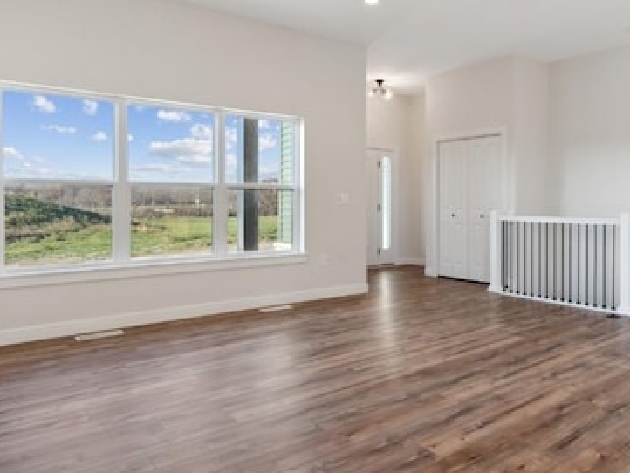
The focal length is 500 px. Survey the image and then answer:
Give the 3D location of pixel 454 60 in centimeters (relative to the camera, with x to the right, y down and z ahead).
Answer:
(193, -243, 655)

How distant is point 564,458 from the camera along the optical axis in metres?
2.16

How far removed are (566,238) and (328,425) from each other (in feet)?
15.9

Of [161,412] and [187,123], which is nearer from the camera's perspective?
[161,412]

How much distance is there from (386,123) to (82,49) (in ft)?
17.1

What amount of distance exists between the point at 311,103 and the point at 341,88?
461 mm

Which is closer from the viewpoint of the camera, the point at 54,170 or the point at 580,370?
the point at 580,370

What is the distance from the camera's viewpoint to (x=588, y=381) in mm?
2987

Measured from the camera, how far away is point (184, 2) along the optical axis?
498cm

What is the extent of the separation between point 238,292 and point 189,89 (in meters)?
2.09

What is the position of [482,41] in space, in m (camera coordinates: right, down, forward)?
(2.02, -2.36, 5.68)

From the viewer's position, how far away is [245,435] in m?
2.67

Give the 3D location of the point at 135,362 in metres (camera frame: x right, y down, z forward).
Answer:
(-1.22, 0.87, 3.95)

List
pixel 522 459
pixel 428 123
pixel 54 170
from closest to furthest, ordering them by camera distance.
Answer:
pixel 522 459 < pixel 54 170 < pixel 428 123

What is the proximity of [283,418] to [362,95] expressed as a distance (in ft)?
14.1

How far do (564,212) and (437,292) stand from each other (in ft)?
7.14

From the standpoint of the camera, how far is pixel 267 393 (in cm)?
319

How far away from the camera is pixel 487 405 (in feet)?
9.05

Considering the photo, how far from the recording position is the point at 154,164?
516 centimetres

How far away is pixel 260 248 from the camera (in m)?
5.76

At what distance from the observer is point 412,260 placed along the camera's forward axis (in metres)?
9.05

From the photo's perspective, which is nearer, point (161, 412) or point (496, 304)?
point (161, 412)

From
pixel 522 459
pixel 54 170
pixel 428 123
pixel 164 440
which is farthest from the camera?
pixel 428 123
